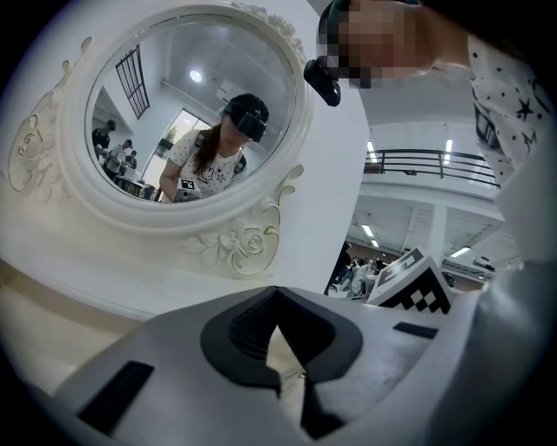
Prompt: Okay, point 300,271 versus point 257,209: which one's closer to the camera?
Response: Point 257,209

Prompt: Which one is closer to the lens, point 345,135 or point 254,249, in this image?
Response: Point 254,249

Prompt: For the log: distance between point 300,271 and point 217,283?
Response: Approximately 30.8cm

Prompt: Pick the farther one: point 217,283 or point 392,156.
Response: Point 392,156

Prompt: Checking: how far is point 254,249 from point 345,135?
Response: Approximately 65.1cm

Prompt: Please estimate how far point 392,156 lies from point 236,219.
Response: Approximately 396.7cm

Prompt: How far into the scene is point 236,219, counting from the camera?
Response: Approximately 25.4cm

